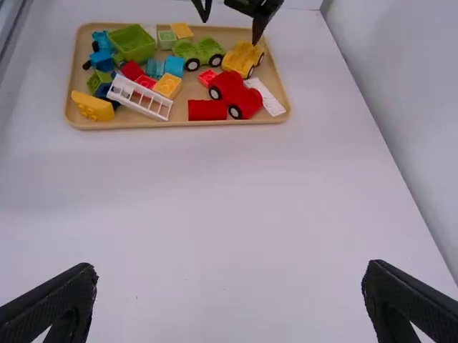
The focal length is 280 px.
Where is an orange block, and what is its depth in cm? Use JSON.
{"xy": [167, 86], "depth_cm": 47.4}
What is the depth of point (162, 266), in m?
0.352
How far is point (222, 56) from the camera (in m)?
0.535
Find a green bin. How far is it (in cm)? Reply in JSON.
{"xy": [134, 43], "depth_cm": 51.1}
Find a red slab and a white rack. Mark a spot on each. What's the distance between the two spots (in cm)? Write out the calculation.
Red slab: pixel (207, 111), depth: about 46.3 cm
White rack: pixel (139, 97), depth: about 45.6 cm
Difference across the image: about 11.4 cm
Depth difference = 46.3 - 45.6 = 0.7 cm
Total distance = sqrt(difference across the image^2 + depth difference^2) = sqrt(11.4^2 + 0.7^2) = 11.4 cm
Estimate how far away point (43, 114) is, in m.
0.438
